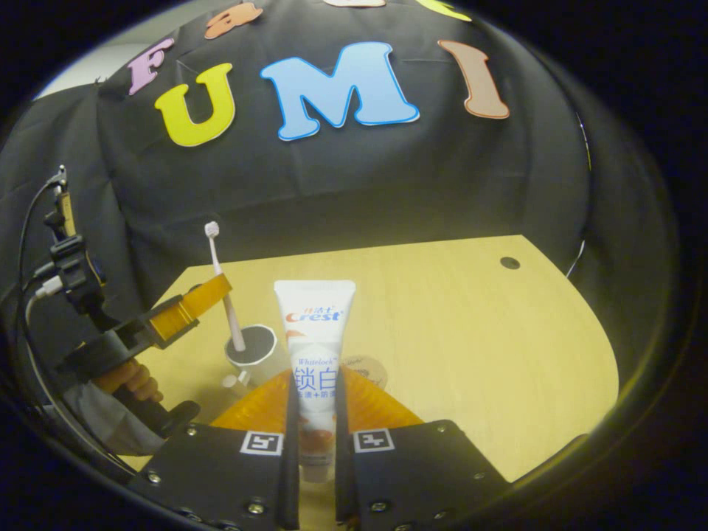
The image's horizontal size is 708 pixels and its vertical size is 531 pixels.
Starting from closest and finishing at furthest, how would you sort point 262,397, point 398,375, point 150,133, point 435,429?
point 435,429, point 262,397, point 398,375, point 150,133

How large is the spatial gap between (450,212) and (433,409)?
0.57 meters

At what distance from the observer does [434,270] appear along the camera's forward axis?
21.79 inches

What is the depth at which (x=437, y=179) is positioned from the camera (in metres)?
0.58

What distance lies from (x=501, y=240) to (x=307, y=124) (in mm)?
656

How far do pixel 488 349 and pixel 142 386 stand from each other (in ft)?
1.54

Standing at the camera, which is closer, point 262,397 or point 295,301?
point 262,397

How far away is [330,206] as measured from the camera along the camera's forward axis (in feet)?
2.04

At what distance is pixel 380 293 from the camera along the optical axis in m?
0.50

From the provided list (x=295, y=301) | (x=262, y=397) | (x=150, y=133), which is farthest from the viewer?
(x=150, y=133)

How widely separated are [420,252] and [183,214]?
2.386 feet

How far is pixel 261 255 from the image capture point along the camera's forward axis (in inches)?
28.02

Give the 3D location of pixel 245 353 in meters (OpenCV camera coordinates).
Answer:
(-0.153, 0.147, 0.299)

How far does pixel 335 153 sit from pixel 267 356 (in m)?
0.53

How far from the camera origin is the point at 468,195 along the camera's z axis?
0.60 metres

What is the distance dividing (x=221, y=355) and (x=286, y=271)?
0.32 m

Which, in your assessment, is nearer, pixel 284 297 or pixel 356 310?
pixel 284 297

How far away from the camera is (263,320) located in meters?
0.47

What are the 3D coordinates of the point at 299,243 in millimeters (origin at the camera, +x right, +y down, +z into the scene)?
(-159, -76, 690)

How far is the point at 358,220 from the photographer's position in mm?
652

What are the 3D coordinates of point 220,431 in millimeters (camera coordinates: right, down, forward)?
(-46, 71, 57)

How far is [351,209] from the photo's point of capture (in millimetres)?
629
